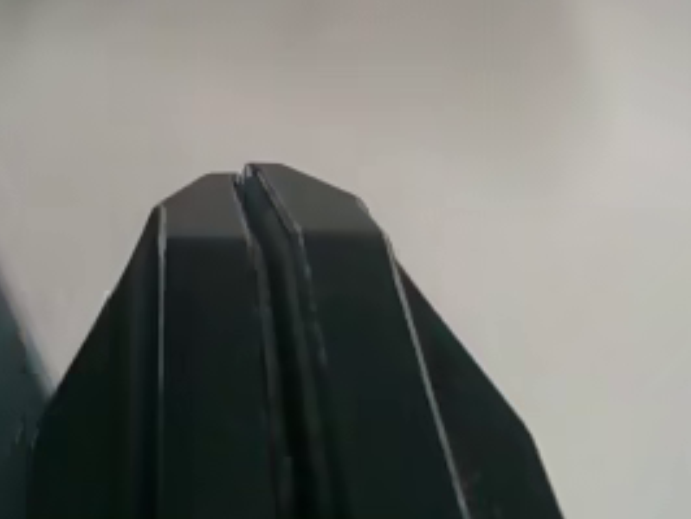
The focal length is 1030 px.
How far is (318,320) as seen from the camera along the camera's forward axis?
68 millimetres

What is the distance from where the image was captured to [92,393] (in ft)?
0.21

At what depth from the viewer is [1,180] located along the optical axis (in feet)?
1.15

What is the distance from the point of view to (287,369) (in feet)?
0.22

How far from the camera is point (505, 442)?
0.07 meters

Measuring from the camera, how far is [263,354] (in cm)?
6.7

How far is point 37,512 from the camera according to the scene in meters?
0.06
